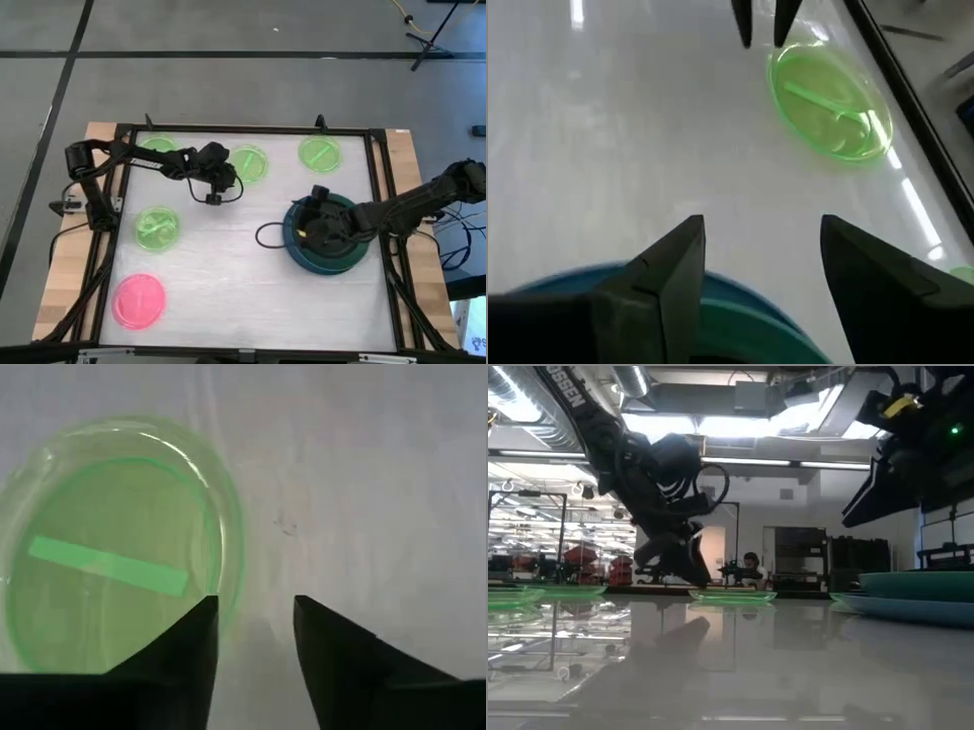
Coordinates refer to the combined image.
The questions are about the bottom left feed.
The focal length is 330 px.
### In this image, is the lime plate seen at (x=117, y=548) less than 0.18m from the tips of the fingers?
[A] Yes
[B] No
[A]

